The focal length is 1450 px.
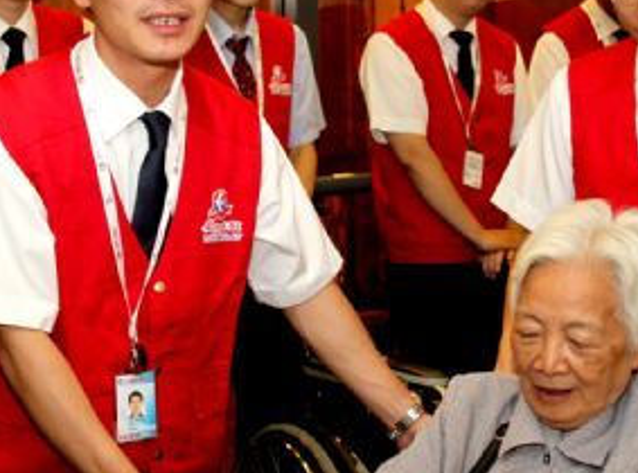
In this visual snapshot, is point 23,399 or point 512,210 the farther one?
point 512,210

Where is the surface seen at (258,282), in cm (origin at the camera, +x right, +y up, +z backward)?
(-9, -7, -214)

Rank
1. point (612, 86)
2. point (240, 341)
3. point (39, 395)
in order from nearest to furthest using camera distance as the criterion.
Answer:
1. point (39, 395)
2. point (612, 86)
3. point (240, 341)

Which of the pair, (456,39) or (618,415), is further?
(456,39)

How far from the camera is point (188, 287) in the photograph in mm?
1950

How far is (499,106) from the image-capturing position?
3968 mm

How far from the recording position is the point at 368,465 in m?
3.16

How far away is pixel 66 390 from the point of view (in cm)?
178

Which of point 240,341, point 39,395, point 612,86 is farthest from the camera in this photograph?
point 240,341

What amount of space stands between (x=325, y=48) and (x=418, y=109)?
4.55ft

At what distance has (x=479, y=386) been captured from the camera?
2.05 meters

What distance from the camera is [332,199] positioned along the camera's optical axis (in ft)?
15.3

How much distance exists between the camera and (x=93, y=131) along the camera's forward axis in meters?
1.91

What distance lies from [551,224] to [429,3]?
6.74 ft

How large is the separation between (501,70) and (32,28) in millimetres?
1296

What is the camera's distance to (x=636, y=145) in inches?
96.1

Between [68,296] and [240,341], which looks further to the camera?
[240,341]

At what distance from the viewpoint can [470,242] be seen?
3.73 metres

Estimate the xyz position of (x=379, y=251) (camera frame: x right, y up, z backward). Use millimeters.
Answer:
(204, -49, -4865)

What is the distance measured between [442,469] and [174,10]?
717 millimetres

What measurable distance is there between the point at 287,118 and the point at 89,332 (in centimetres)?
189

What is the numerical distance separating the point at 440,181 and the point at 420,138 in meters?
0.13

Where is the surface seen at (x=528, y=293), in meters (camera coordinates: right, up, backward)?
(0.28, -0.08, -1.96)
